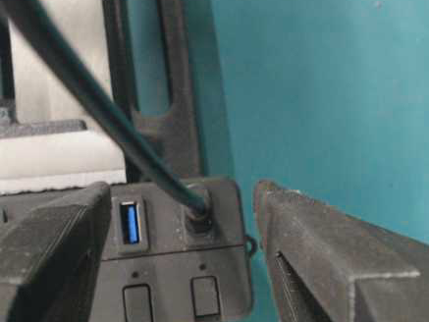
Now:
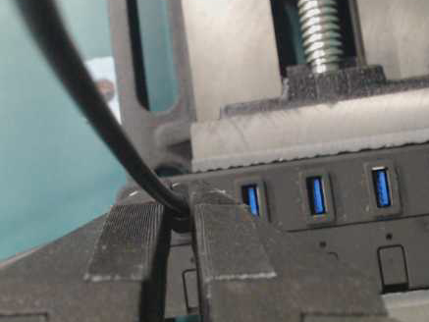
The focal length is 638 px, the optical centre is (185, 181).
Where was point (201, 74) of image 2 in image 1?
out of view
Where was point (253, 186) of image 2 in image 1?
out of view
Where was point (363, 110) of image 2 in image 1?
out of view
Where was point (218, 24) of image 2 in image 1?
out of view
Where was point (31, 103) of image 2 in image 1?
out of view
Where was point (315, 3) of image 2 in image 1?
out of view
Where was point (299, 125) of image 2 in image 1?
out of view
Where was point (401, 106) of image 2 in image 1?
[20, 152]
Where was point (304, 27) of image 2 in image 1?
out of view
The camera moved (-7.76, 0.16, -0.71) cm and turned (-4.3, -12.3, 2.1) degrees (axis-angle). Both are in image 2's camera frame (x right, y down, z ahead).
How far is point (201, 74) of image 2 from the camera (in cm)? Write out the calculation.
Same point in image 1: out of view, so can't triangulate
Depth by eye ≈ 23.8 cm
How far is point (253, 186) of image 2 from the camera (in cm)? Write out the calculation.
Same point in image 1: out of view, so can't triangulate
Depth by eye ≈ 20.6 cm
